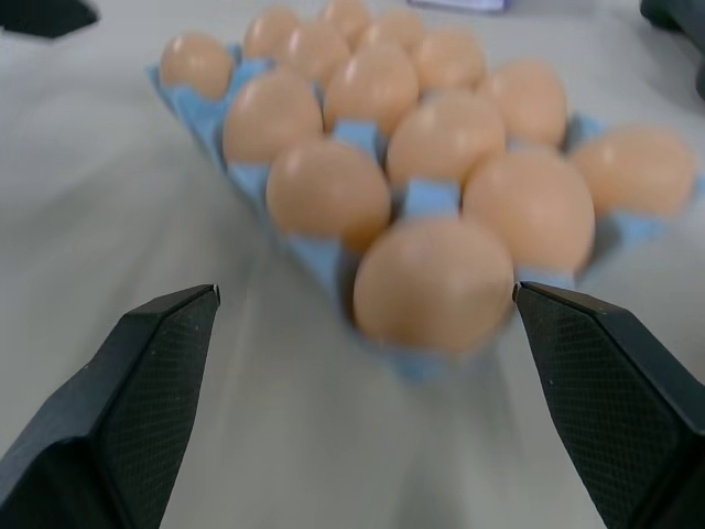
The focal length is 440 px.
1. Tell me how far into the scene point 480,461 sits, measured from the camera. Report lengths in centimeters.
12.2 cm
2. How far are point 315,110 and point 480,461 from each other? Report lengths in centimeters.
14.1 cm
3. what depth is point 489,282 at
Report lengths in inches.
4.0 in
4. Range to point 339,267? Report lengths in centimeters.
12.9 cm
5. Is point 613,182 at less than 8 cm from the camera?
no
